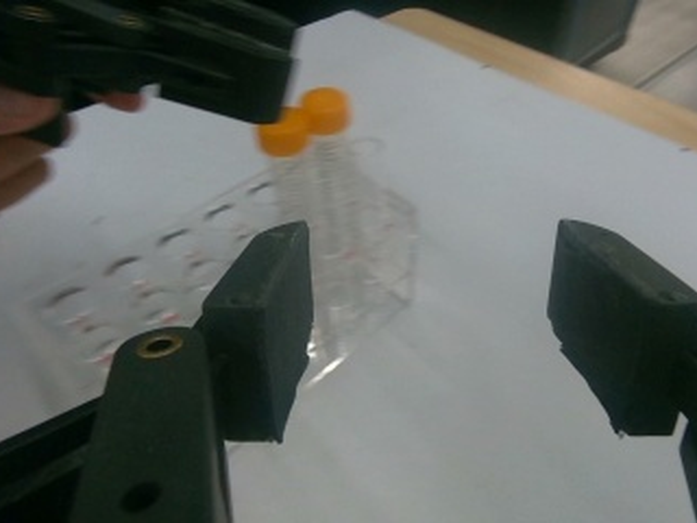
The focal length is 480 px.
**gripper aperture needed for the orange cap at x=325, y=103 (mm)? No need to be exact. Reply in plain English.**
Probably around 18 millimetres.

